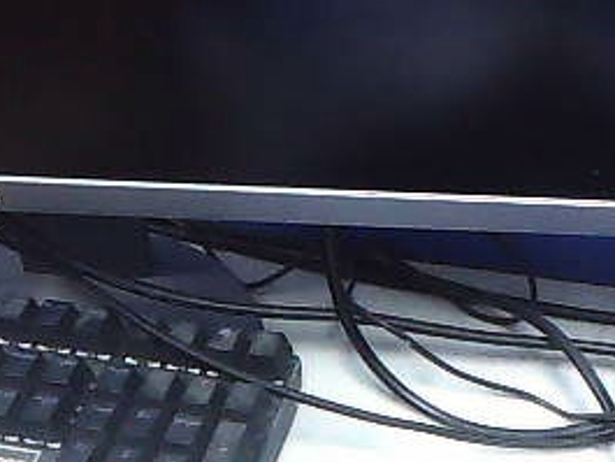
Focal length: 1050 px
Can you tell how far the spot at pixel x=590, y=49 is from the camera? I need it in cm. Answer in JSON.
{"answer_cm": 37.4}
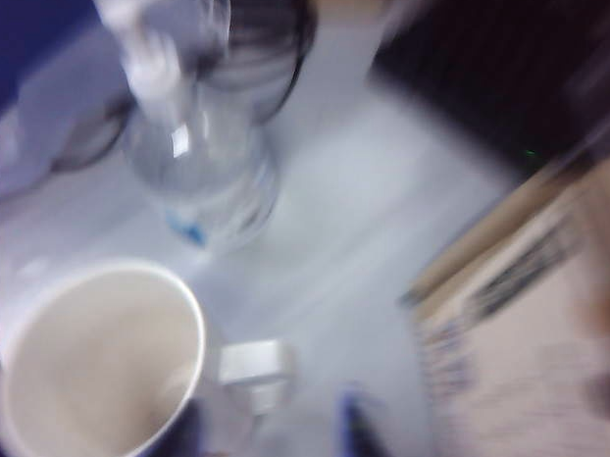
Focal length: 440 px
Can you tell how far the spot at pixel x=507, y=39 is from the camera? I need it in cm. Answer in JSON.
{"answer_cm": 35.5}
